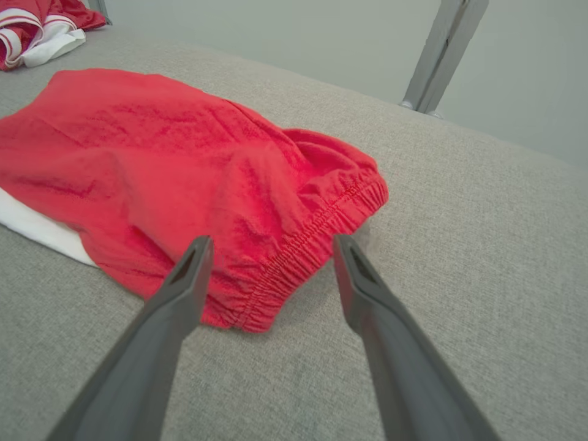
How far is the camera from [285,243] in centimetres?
15.7

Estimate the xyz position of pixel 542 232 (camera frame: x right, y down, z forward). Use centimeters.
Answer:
(19.2, 0.9, 25.1)

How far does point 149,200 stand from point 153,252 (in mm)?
32

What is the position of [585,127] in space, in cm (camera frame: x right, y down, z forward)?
(54.3, -17.4, 59.6)

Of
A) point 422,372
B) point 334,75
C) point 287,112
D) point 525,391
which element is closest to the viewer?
point 422,372

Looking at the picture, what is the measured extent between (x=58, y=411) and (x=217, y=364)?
0.266 ft

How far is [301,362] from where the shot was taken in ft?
0.520

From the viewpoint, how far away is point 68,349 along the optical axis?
149 millimetres

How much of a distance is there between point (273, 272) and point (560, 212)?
0.267m

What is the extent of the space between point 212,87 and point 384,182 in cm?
25.1

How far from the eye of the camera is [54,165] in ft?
0.649

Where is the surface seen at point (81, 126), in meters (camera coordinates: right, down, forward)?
(-0.164, -0.073, 0.215)

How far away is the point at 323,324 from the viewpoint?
17.2 centimetres

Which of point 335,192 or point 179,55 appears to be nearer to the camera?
point 335,192

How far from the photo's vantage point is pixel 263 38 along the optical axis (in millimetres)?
760

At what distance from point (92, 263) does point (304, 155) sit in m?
0.153

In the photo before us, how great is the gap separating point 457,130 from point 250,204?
0.314m

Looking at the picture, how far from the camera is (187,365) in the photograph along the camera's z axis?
151mm

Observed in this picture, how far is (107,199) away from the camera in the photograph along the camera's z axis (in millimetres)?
192

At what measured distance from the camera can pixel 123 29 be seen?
468 millimetres

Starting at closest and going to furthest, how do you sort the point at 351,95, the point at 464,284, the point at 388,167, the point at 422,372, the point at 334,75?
the point at 422,372, the point at 464,284, the point at 388,167, the point at 351,95, the point at 334,75

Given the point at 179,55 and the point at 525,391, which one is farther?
the point at 179,55

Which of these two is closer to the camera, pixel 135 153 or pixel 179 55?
pixel 135 153
